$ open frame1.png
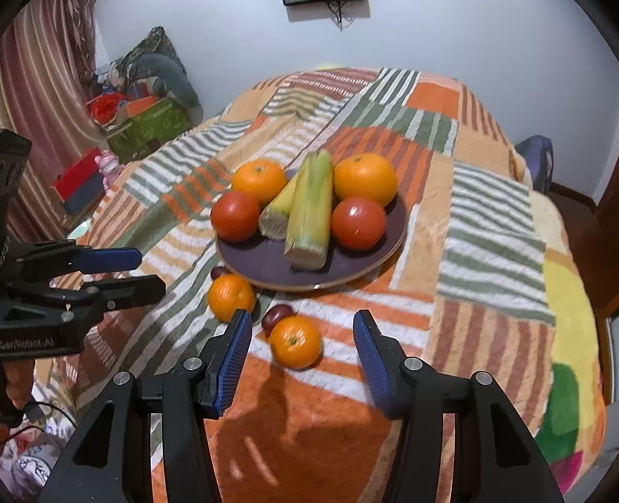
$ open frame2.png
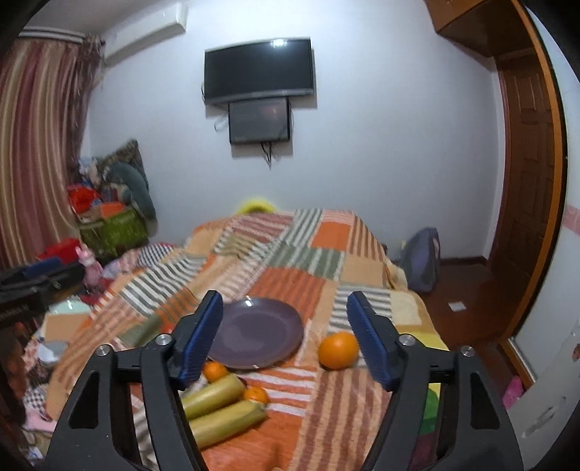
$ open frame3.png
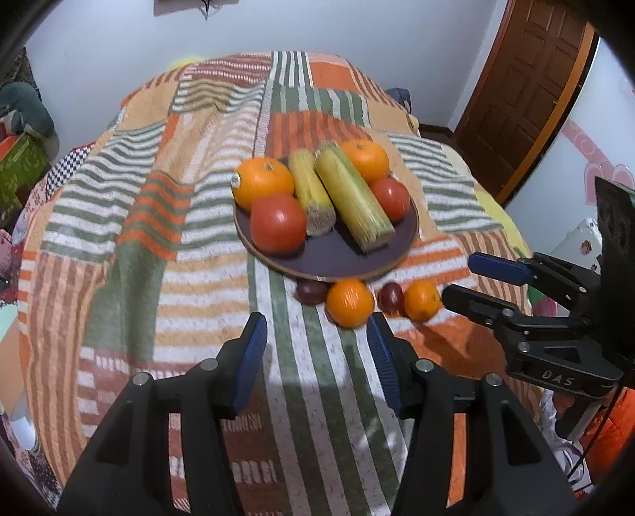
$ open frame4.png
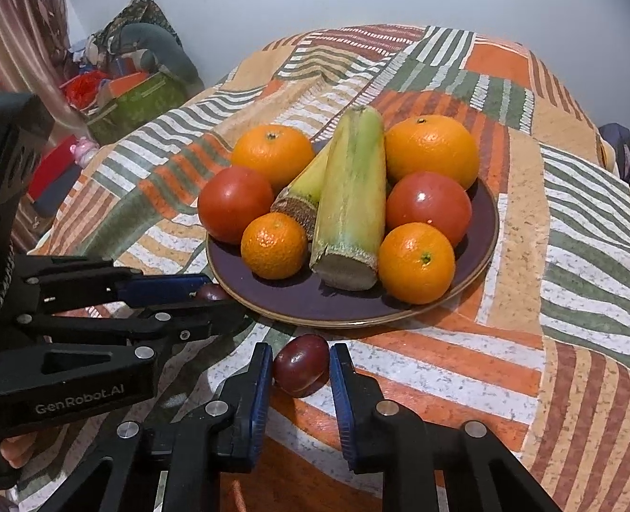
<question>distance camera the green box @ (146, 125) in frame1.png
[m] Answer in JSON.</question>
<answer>{"result_m": 1.097}</answer>
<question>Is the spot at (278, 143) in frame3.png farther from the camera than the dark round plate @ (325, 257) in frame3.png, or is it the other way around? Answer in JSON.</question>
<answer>{"result": "spot at (278, 143) in frame3.png"}</answer>
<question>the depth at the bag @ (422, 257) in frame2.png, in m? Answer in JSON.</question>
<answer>{"result_m": 1.290}</answer>
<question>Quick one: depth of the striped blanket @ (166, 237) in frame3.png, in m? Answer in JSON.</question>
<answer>{"result_m": 0.213}</answer>
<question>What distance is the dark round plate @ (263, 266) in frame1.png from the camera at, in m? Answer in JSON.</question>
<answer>{"result_m": 0.214}</answer>
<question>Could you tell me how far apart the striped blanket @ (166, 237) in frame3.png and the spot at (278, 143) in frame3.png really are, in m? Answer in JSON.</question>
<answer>{"result_m": 0.201}</answer>
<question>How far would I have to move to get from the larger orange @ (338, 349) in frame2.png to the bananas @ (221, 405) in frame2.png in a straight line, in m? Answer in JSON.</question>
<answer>{"result_m": 0.183}</answer>
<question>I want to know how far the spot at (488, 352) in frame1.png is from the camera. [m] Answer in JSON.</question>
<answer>{"result_m": 0.134}</answer>
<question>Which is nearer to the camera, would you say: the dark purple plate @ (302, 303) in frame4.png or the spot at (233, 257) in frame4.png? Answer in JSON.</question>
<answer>{"result": "dark purple plate @ (302, 303) in frame4.png"}</answer>
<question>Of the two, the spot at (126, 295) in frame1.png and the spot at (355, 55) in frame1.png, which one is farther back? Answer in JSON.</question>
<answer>{"result": "spot at (355, 55) in frame1.png"}</answer>
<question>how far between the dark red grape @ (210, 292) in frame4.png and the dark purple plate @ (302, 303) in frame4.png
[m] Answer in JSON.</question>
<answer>{"result_m": 0.051}</answer>
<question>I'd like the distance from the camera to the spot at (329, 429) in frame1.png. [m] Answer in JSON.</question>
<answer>{"result_m": 0.122}</answer>
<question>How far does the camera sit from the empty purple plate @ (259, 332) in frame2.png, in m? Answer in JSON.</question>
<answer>{"result_m": 0.390}</answer>
